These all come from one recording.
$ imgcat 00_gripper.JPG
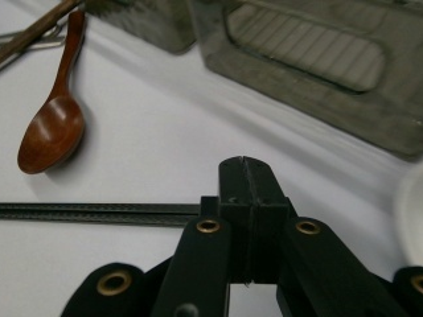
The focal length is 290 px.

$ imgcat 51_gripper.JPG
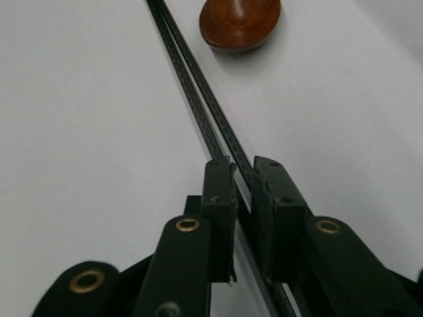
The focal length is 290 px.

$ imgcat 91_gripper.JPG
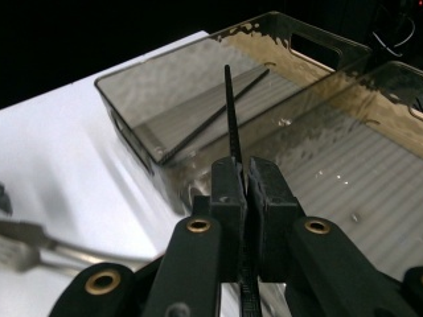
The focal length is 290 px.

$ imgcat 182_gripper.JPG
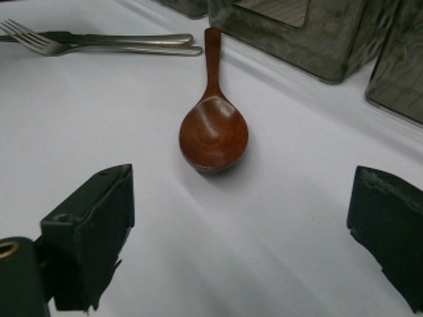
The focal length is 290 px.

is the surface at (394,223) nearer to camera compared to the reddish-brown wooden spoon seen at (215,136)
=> yep
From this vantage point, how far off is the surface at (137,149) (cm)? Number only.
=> 18.3
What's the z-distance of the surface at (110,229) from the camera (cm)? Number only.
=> 7.5
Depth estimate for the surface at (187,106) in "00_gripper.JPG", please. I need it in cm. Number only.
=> 18.9
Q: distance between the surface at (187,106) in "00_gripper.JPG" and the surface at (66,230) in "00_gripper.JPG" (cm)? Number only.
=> 10.3
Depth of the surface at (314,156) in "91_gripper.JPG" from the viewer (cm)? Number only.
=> 30.8
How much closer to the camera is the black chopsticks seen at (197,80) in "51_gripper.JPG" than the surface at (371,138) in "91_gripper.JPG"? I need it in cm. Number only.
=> 17.0
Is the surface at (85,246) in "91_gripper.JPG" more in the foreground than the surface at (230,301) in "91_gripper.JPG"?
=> nope
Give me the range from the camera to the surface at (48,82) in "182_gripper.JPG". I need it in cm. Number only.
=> 24.6
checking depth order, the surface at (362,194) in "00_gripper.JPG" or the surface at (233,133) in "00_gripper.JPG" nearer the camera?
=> surface at (362,194) in "00_gripper.JPG"
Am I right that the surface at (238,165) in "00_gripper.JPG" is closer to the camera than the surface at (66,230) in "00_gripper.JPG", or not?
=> yep
